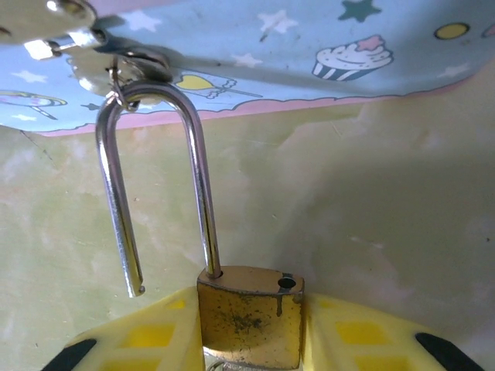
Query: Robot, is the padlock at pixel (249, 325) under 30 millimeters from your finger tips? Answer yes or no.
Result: yes
